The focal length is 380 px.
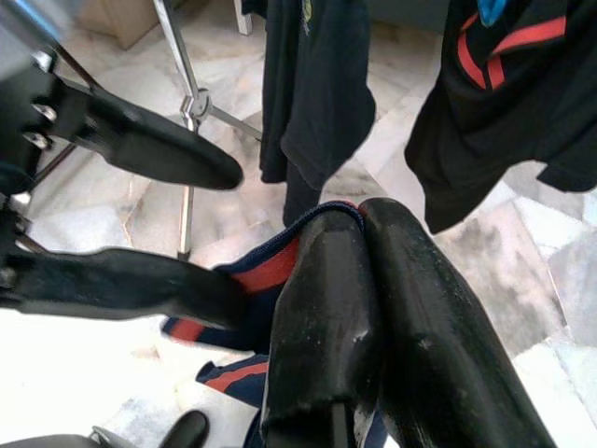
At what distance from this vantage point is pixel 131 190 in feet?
3.324

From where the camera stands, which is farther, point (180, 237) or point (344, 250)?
point (180, 237)

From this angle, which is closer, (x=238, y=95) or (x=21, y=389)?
(x=21, y=389)

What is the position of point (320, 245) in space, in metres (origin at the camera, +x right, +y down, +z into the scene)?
(0.004, 0.005, 0.068)

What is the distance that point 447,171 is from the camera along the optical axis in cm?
61.8

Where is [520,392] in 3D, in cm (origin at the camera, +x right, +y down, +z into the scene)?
(3.4, 2.7, 5.8)

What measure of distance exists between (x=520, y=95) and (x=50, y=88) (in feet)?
1.565

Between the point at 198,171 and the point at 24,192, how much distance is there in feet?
0.207

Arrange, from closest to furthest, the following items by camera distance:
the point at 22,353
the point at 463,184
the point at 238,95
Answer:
the point at 463,184
the point at 22,353
the point at 238,95

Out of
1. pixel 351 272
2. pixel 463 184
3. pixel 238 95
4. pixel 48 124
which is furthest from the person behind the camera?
pixel 238 95

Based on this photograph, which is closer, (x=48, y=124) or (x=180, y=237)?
(x=48, y=124)

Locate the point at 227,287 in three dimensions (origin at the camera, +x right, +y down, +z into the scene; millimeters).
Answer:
(-27, 26, 142)

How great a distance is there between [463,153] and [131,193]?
822 mm

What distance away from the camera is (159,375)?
0.775 m

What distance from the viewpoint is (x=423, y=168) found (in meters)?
0.697

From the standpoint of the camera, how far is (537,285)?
0.868 m

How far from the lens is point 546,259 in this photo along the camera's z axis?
0.903 m

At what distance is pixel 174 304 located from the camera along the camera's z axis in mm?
130

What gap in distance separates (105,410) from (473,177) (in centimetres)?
80.4

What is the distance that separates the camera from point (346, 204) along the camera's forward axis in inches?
3.40

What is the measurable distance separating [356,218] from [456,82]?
0.505 meters

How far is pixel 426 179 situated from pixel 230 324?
24.40 inches

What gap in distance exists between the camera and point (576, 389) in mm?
751
